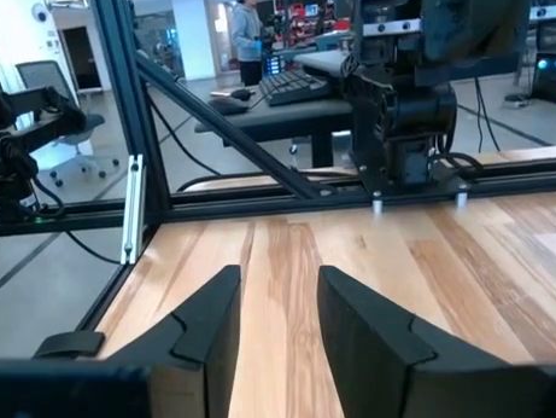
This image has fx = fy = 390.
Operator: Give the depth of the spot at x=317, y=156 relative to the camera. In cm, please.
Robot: 94.1 cm
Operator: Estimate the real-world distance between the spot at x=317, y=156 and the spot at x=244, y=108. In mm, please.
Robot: 207 mm
